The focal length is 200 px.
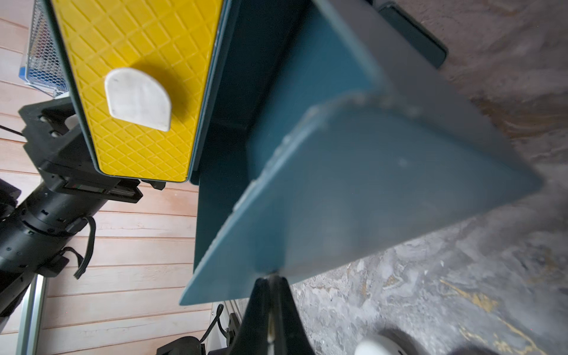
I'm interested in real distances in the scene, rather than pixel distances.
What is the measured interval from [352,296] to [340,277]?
0.065ft

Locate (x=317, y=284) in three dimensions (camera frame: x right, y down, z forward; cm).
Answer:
(5.4, 12.1, 23.5)

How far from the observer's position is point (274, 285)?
0.087m

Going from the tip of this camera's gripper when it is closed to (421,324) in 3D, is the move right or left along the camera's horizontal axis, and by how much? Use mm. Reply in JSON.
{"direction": "right", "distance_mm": 103}

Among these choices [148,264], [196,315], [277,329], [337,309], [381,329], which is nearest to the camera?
[277,329]

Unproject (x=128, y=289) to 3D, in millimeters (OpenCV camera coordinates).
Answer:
(-391, 292, 540)

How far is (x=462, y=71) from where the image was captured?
0.437 ft

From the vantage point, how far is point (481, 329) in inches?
4.38

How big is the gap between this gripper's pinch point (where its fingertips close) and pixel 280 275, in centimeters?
0.9

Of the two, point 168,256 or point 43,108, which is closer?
point 43,108

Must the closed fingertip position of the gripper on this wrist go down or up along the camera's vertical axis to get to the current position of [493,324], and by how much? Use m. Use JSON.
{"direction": "down", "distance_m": 0.025}

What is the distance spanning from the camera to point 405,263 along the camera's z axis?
0.151 meters

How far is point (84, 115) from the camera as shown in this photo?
0.130m

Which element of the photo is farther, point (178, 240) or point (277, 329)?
point (178, 240)

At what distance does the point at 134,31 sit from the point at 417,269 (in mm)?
223

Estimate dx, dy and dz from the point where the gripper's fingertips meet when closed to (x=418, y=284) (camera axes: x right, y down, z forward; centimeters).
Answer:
(10.4, 2.3, 4.7)

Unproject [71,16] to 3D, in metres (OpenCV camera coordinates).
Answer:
(-0.093, -0.069, 0.092)

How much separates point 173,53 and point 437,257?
0.203 meters

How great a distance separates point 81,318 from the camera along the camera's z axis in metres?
0.498

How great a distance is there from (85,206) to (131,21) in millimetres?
207

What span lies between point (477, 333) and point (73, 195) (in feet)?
1.106

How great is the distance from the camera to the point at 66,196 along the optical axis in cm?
19.8

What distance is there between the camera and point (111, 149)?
154 mm

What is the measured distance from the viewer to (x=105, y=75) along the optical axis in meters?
0.113

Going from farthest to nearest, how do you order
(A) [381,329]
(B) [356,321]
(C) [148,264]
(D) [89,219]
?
(C) [148,264]
(D) [89,219]
(B) [356,321]
(A) [381,329]

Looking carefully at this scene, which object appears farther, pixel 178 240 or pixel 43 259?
pixel 178 240

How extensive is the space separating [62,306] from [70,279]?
0.192 feet
